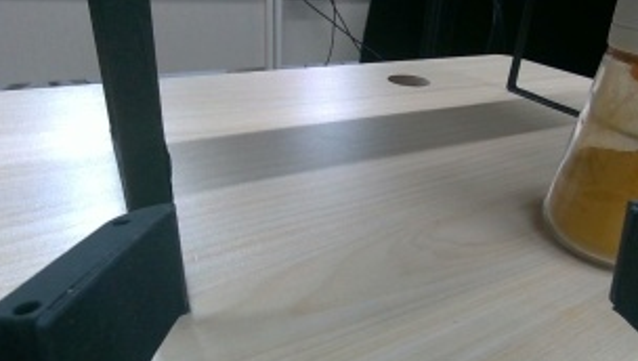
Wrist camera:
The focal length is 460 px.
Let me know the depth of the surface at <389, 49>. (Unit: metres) The depth is 1.496 metres.
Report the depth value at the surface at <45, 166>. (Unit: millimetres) Looks like 244 millimetres.
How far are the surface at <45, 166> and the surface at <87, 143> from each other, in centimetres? ~3.0 centimetres
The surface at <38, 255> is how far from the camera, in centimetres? Roughly 17.9 centimetres from the viewpoint.
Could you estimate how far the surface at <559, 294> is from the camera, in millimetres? It's 162 millimetres away.
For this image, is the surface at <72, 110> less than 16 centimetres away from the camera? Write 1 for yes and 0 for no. 0
